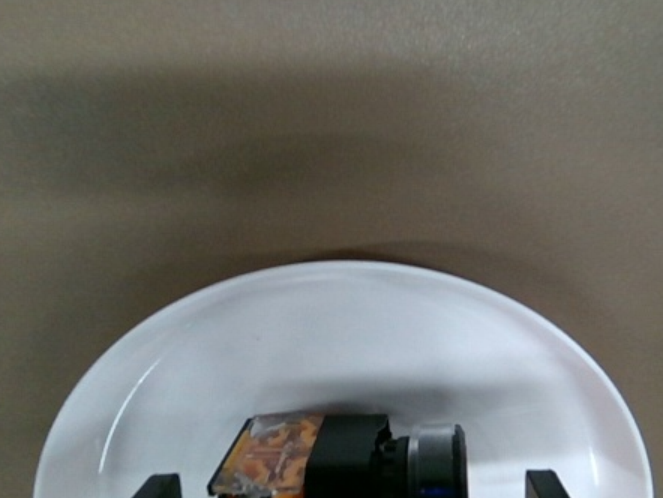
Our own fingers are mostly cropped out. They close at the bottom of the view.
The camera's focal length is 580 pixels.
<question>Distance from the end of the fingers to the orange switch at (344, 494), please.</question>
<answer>roughly 1.5 centimeters</answer>
